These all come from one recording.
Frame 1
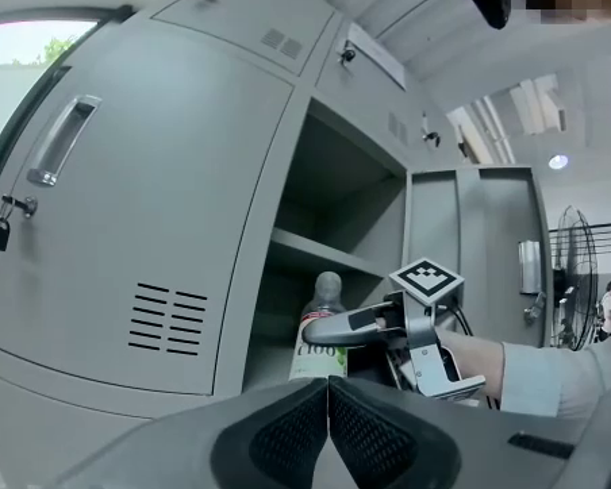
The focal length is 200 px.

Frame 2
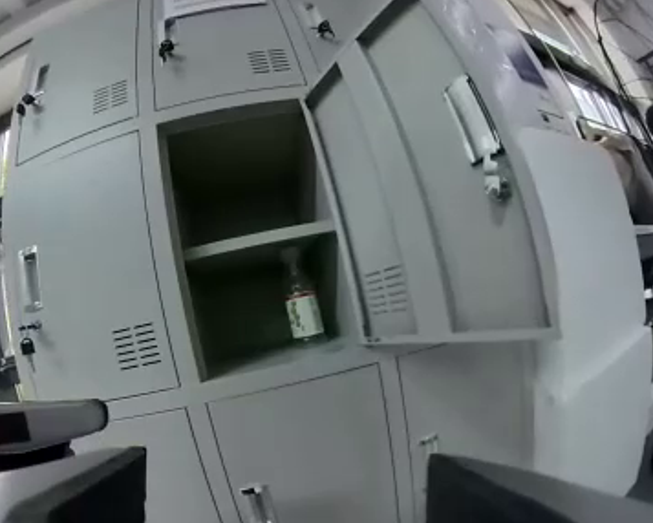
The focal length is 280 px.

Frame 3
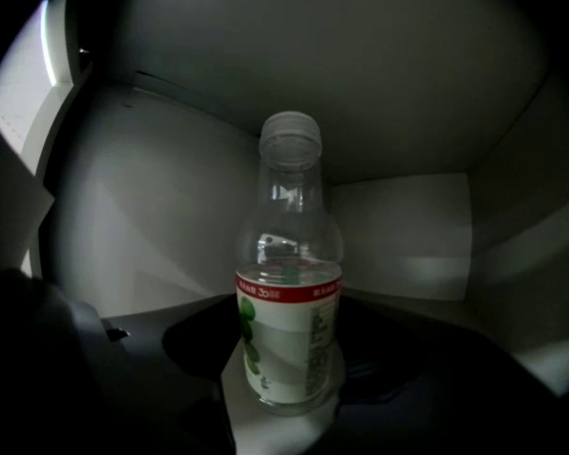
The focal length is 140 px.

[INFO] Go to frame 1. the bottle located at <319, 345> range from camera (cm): 19.1
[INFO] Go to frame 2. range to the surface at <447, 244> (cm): 30.4
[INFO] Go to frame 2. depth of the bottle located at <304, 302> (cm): 52.0
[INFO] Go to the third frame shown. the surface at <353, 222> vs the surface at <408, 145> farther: surface at <353, 222>
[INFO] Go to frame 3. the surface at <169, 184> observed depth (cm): 8.7
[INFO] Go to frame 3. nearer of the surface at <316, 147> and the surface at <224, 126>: surface at <316, 147>
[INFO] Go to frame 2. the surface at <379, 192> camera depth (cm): 37.3
